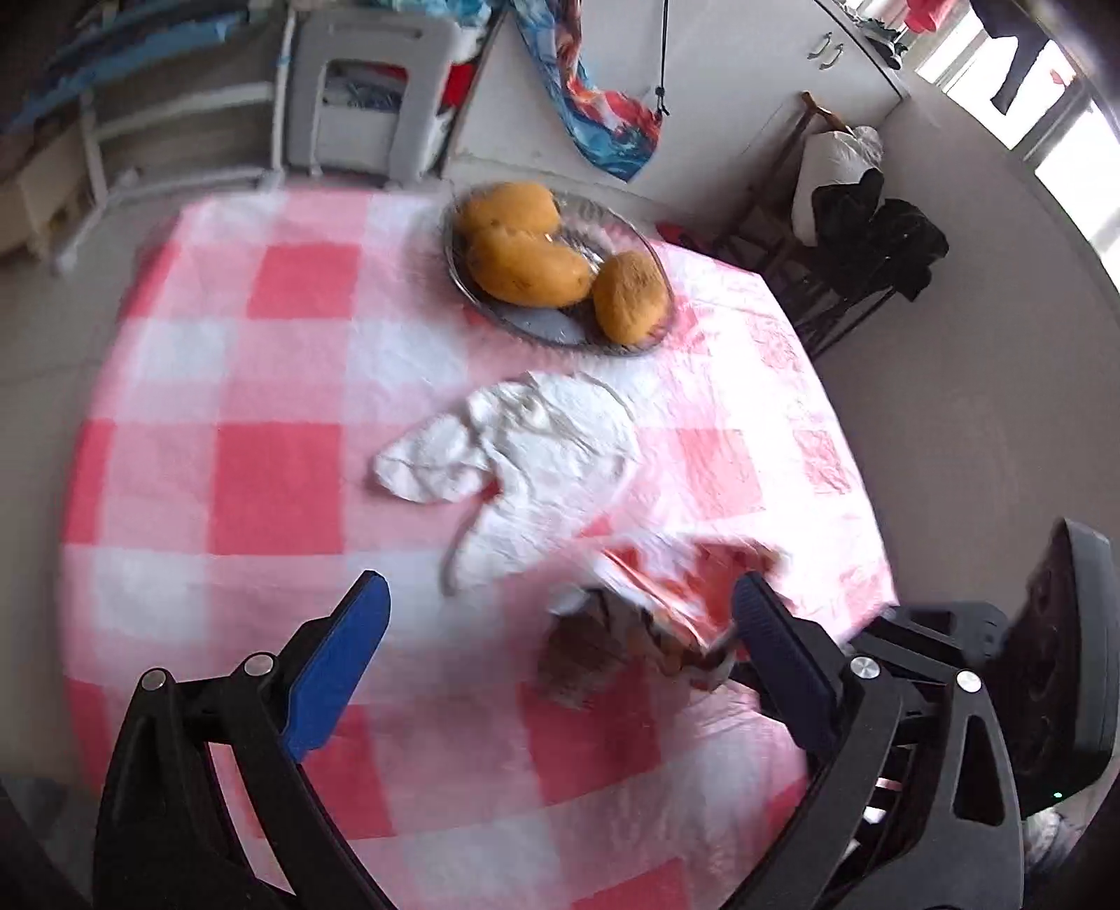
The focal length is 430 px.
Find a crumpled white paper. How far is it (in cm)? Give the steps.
Location: (547, 448)
Edges: (471, 392), (567, 545)
Size in pixels = √((567 − 471)² + (545 − 392)²) = 181 px
Real size ≈ 7.7 cm
Distance = focal length × real size / size in pixels = 430 × 7.7 / 181 = 18.3 cm
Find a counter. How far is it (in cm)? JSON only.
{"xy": [279, 490], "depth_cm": 13.4}
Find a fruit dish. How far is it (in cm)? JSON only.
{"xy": [560, 325], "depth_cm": 21.5}
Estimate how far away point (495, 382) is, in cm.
19.2
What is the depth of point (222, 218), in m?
0.164
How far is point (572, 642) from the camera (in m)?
0.140
